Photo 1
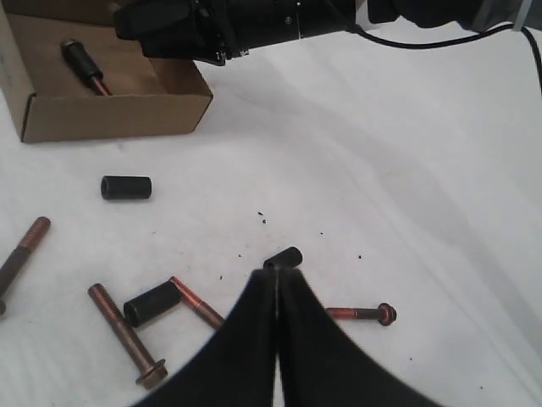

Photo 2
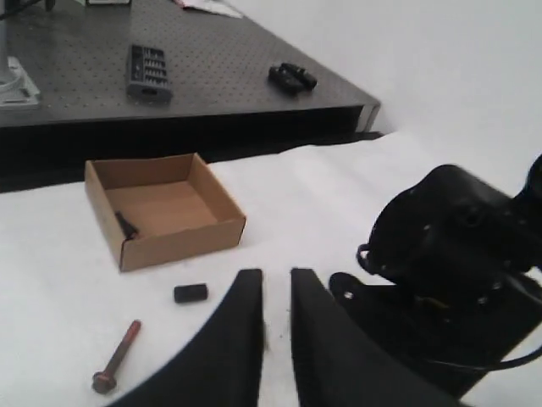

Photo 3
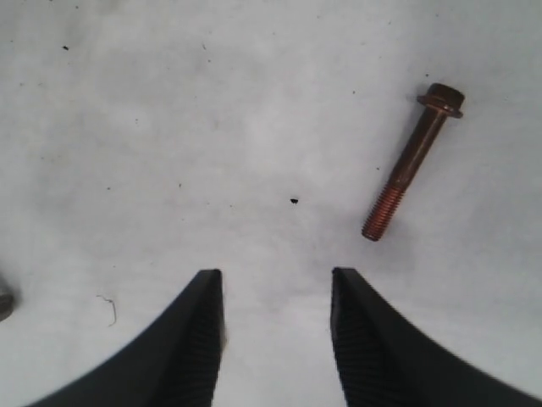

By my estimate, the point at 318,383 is 21.2 centimeters from the camera.
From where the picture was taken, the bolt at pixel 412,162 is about 18.4 centimeters away.
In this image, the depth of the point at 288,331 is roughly 21.4 centimeters.
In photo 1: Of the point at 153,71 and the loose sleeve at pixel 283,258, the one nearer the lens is the loose sleeve at pixel 283,258.
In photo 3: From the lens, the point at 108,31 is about 23.1 centimeters away.
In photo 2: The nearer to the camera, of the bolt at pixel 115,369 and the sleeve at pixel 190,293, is the bolt.
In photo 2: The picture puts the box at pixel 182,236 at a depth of 46.9 centimeters.
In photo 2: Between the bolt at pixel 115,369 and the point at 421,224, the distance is 28.4 centimeters.
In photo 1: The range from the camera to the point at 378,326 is 38.3 centimeters.
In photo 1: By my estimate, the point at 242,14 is 32.7 centimeters from the camera.
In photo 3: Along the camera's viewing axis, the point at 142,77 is 22.7 centimeters out.
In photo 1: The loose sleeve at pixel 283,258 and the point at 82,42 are 28.0 centimeters apart.
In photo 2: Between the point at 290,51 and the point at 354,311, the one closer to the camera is the point at 354,311.
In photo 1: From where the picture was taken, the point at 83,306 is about 26.4 centimeters away.
